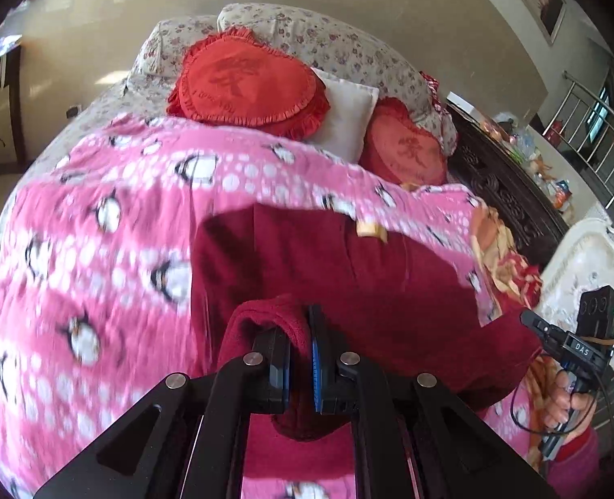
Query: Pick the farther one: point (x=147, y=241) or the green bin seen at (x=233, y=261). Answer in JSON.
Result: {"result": null}
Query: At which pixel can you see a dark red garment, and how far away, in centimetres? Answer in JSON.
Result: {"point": [342, 271], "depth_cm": 26.8}
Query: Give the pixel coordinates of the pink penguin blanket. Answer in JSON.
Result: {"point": [99, 230]}
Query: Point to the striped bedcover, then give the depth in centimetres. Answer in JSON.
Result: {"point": null, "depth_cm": null}
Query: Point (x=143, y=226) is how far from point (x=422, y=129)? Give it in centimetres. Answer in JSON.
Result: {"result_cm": 102.9}
